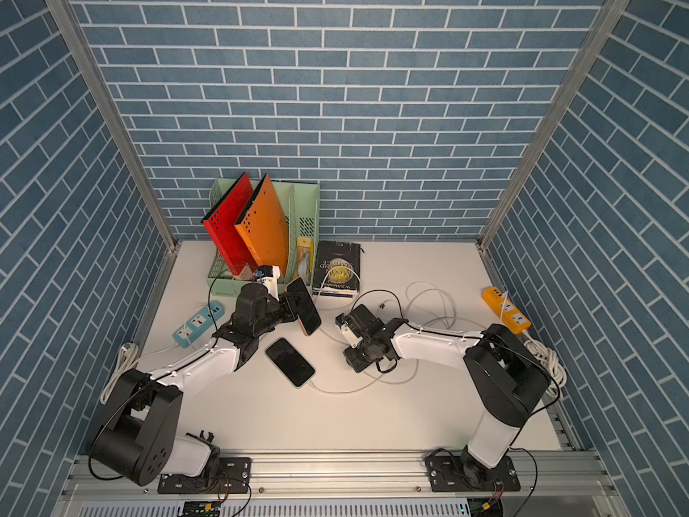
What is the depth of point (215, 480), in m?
0.723
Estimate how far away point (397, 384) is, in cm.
90.6
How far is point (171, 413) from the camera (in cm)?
44.0
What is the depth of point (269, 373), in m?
0.913
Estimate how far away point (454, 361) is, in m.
0.544
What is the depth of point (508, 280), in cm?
113.3
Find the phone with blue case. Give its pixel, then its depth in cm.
(296, 370), 91.3 cm
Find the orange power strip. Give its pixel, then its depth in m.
(495, 298), 1.044 m
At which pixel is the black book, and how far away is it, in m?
(337, 274), 1.102 m
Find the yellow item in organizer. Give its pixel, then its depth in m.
(305, 268), 1.096 m
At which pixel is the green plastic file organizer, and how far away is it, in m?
(299, 203), 1.069 m
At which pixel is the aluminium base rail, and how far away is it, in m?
(333, 494), 0.737 m
